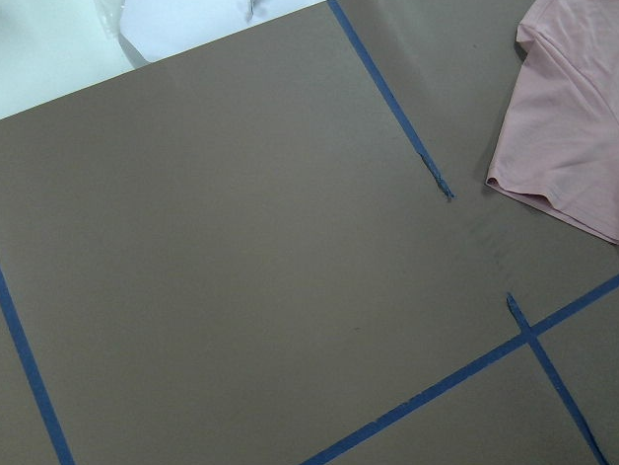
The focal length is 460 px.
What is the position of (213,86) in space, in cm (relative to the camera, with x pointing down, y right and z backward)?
(-14.5, -9.6, -45.7)

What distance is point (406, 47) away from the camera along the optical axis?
49.4 centimetres

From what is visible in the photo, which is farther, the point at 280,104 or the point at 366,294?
the point at 280,104

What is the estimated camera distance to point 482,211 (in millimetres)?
456

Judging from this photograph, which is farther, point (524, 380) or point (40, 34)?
point (40, 34)

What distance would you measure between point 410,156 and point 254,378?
0.260 metres

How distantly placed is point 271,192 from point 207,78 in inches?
5.29

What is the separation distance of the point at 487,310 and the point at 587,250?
12.7cm

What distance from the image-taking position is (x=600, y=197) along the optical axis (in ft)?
1.552

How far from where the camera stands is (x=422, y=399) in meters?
0.404

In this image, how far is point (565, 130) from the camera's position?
0.490m

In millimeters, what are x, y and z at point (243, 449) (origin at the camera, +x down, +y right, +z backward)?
(180, -54, -380)

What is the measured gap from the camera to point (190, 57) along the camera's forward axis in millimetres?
462

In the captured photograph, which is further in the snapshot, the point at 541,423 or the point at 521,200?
the point at 521,200

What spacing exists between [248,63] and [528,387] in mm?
412

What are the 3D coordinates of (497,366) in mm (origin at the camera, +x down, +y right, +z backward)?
(123, 172, -419)

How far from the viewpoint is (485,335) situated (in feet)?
1.395

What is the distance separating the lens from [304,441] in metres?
0.386

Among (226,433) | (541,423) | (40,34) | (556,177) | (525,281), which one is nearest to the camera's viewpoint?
(226,433)

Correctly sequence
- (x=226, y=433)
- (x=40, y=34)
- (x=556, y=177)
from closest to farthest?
(x=226, y=433), (x=556, y=177), (x=40, y=34)

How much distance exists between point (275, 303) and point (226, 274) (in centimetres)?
5.1

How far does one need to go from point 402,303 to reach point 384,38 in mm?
282

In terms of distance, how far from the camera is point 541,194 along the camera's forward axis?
462 mm
